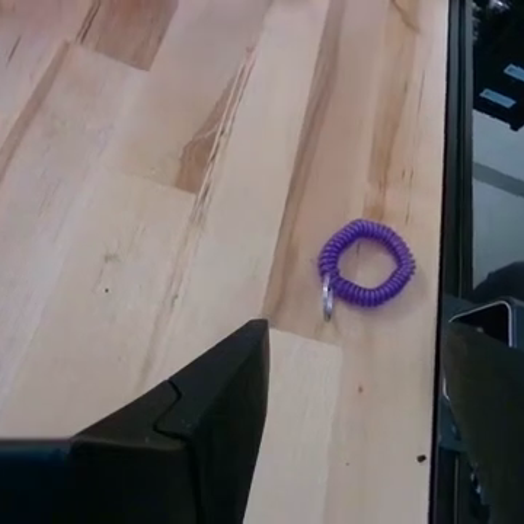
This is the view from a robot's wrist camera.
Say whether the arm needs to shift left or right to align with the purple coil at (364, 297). right
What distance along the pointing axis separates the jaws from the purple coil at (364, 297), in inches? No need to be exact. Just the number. 5
